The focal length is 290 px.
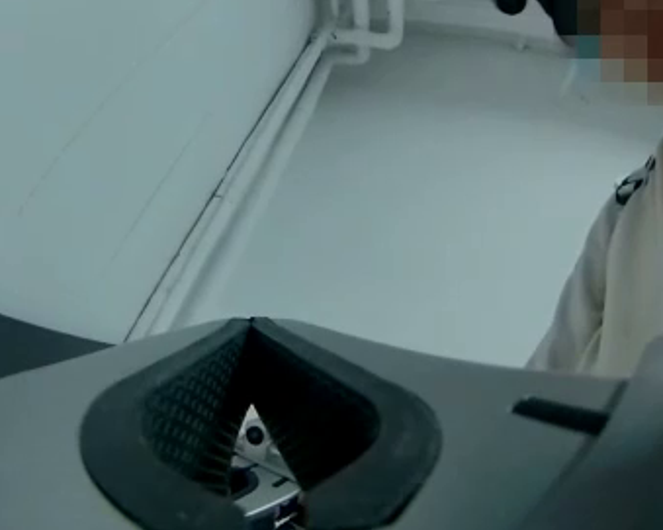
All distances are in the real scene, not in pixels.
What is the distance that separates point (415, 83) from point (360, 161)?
2.310 feet

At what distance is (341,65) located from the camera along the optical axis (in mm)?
1651

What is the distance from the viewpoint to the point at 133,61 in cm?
48.2

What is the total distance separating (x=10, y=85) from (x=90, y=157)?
0.255 meters

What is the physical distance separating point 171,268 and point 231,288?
1.015 ft

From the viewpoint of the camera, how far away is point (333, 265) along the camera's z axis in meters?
1.250

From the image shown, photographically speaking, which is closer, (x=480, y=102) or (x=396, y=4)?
(x=396, y=4)

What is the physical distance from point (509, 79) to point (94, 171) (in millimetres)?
2219

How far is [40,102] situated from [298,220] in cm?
107.2

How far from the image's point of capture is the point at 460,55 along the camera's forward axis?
5.438 ft

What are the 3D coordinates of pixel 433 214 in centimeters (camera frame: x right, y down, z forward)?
(45.3, -20.8, 131.7)

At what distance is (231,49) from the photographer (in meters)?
0.807

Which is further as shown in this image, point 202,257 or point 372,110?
point 372,110

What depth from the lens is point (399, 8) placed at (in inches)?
46.52

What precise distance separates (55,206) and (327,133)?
131.4 centimetres

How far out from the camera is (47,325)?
0.540 meters

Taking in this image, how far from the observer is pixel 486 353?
114.2 centimetres

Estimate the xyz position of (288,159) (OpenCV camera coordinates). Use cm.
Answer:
(-20.3, -52.6, 140.7)

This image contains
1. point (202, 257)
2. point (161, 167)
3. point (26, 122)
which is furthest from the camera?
point (202, 257)

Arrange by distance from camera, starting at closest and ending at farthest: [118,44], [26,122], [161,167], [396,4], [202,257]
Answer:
[26,122], [118,44], [161,167], [202,257], [396,4]

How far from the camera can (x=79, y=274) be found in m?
0.591

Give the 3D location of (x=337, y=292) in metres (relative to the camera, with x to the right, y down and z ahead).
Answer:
(0.024, 0.108, 1.215)

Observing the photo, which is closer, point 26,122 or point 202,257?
point 26,122
